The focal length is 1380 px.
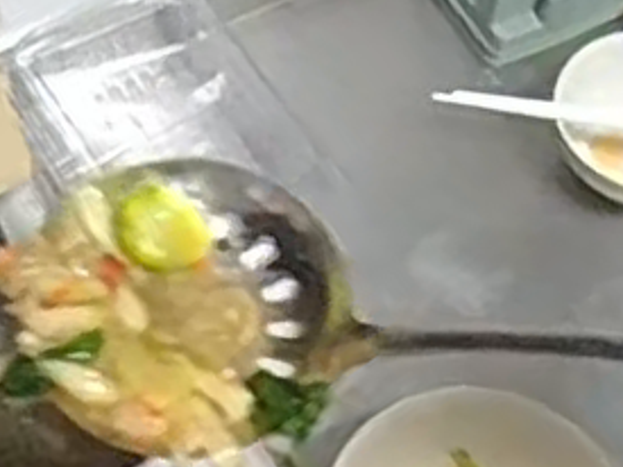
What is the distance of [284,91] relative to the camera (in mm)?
919

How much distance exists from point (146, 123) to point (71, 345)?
39.7 centimetres

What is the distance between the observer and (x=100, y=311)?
463 mm

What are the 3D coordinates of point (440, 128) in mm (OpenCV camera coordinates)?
(84, -69, 914)

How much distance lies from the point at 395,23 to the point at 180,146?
21.7 cm

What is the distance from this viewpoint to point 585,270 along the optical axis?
867 mm

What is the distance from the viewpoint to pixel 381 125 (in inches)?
36.01

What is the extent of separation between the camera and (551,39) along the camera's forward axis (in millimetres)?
913

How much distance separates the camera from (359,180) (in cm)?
89.6

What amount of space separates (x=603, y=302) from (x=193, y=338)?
447 mm

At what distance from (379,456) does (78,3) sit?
34.8 cm

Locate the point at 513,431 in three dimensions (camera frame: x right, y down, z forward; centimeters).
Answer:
(10.9, 10.8, 75.7)

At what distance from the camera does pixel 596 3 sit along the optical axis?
35.66 inches

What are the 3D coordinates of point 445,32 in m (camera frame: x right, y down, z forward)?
(0.092, -0.139, 0.963)

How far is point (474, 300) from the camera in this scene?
2.845 feet

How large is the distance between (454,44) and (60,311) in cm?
54.9

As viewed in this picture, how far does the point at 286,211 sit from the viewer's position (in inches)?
19.15
